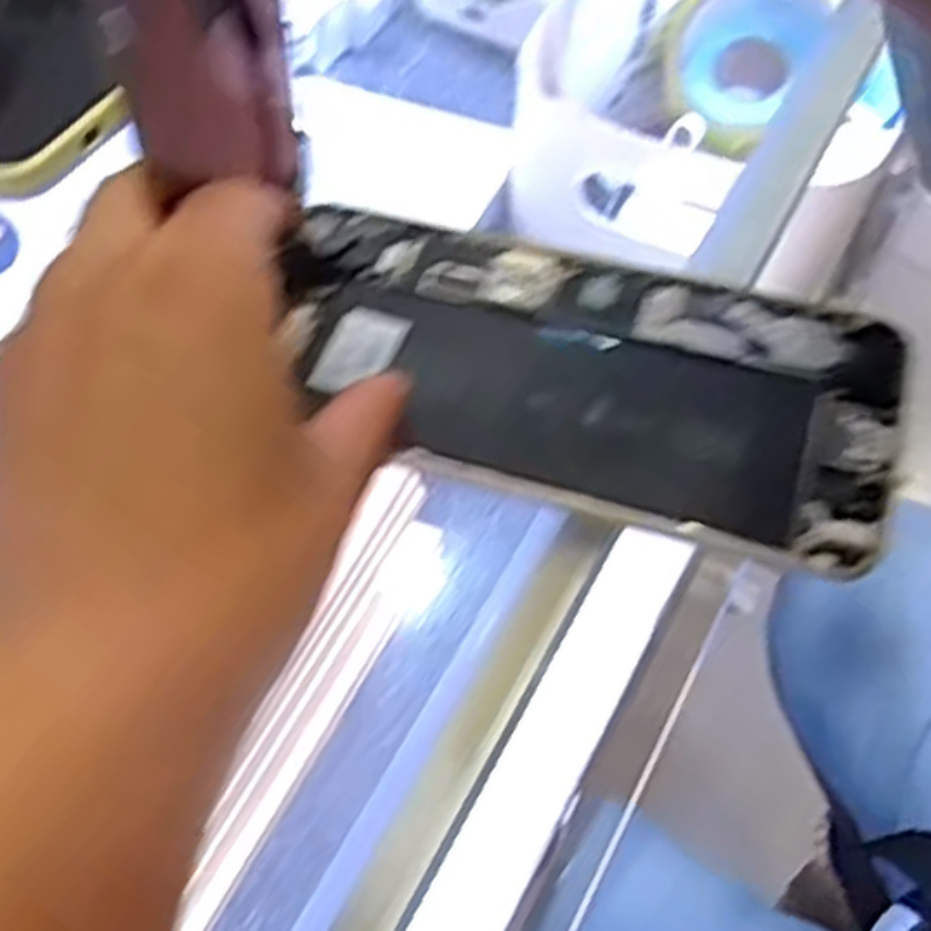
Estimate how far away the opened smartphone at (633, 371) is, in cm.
26.2
